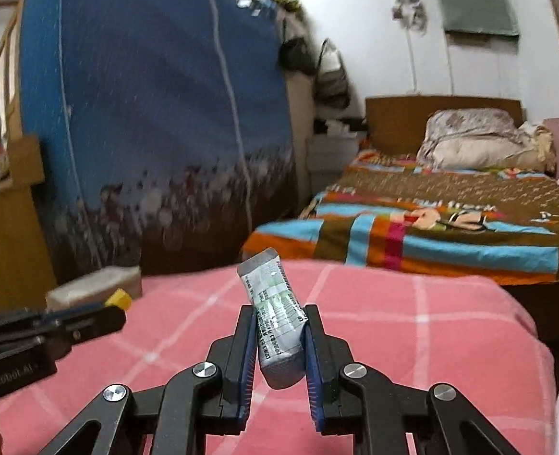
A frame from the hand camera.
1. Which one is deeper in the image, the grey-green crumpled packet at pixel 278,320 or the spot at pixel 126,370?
spot at pixel 126,370
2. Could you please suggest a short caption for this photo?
Gripper holding a tube in a bedroom
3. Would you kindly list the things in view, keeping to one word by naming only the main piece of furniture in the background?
Bed
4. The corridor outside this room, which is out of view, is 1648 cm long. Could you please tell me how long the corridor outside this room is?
The corridor is 1648 cm long.
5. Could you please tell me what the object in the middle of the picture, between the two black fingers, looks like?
A crumpled white and green tube
